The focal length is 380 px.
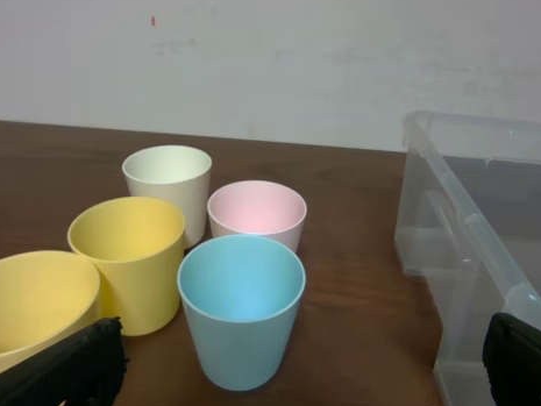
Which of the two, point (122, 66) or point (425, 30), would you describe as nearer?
point (425, 30)

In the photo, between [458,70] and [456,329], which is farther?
[458,70]

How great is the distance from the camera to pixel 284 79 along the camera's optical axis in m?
0.550

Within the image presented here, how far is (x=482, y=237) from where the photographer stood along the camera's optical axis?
0.203 meters

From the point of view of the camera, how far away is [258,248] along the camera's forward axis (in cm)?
27.1

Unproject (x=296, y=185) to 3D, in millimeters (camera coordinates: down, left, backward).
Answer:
(-23, -34, -494)

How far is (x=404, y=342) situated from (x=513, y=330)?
23.7 cm

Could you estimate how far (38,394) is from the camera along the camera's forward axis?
72 millimetres

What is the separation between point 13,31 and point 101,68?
12.5 cm

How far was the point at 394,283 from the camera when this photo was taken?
0.346m

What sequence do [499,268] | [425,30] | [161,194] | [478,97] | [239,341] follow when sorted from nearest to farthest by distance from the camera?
[499,268] → [239,341] → [161,194] → [425,30] → [478,97]

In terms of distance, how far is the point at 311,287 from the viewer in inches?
13.35

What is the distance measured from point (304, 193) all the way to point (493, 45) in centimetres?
33.6

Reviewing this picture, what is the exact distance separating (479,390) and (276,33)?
47.4 centimetres

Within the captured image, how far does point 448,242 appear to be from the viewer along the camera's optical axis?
272 mm

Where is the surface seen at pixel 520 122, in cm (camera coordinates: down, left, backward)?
(-7.8, -24.2, -34.6)

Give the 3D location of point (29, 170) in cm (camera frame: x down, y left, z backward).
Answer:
(-4.1, 30.2, -49.5)

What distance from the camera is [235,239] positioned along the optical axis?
268 millimetres

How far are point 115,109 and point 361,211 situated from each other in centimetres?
41.1

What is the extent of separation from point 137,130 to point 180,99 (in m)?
0.092

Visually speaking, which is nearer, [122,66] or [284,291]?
[284,291]

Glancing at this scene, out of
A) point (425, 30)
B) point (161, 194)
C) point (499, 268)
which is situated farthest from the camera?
point (425, 30)

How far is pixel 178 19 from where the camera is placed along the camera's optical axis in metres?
0.524
